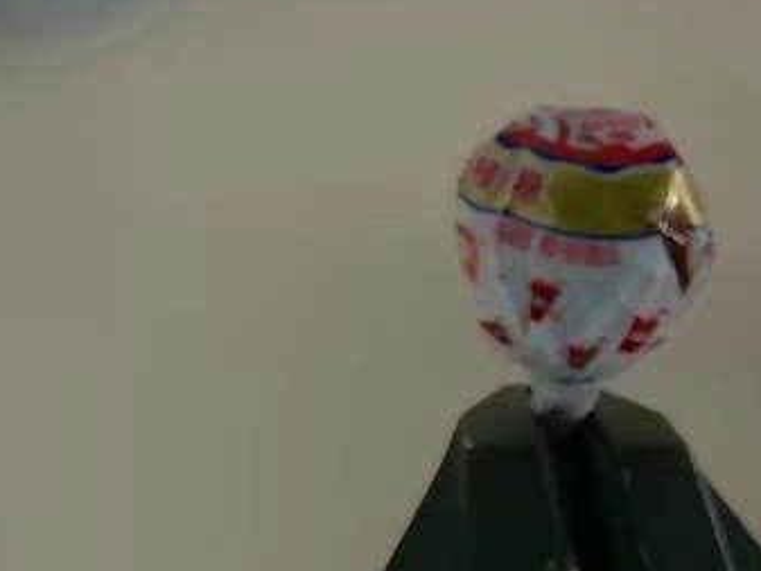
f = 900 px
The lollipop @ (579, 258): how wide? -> 25 mm
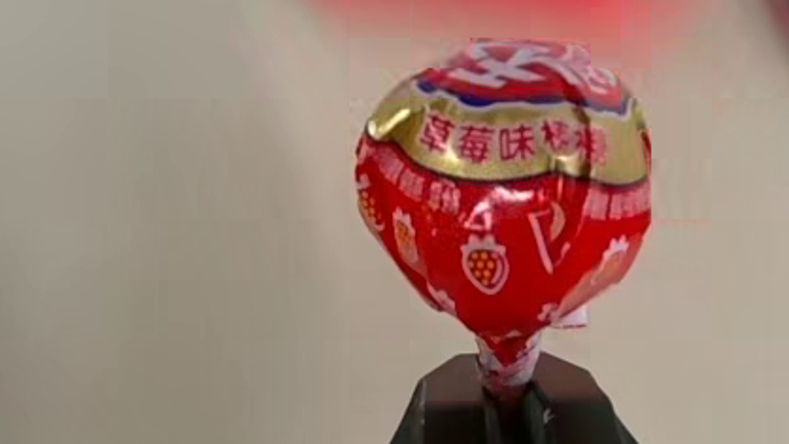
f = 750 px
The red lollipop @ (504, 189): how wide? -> 30 mm
